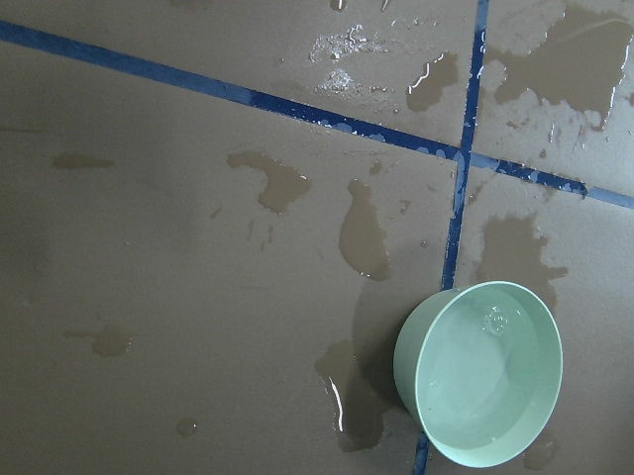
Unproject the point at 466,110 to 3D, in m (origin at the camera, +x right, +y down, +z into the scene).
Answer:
(0.108, -0.095, 0.336)

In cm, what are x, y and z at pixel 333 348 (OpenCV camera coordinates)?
(1.0, 7.1, 30.0)

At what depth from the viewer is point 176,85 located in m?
0.261

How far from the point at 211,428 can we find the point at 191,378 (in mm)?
33

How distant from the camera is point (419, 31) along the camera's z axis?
0.320m

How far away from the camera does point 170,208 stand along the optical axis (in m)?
0.261

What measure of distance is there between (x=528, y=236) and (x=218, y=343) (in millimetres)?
249

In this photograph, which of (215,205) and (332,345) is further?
(332,345)

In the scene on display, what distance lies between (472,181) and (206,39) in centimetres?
20.6

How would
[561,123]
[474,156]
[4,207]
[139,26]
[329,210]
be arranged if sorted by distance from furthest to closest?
[561,123] > [474,156] > [329,210] > [139,26] > [4,207]

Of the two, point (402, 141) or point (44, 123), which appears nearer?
point (44, 123)

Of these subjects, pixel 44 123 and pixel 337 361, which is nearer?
pixel 44 123

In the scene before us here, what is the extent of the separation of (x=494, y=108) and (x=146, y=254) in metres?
0.268

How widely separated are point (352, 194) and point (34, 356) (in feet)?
0.665

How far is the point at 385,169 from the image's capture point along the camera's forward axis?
0.312 metres

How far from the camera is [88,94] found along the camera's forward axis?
0.244 metres

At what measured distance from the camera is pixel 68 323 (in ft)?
0.797

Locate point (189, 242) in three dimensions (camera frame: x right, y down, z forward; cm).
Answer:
(-7.3, 0.2, 26.5)

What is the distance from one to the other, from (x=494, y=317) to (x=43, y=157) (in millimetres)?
302

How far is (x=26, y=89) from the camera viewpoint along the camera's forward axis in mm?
234

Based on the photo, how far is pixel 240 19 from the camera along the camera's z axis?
0.274 m

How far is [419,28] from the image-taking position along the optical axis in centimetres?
32.0

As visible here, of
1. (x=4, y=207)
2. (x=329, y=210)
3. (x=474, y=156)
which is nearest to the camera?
(x=4, y=207)
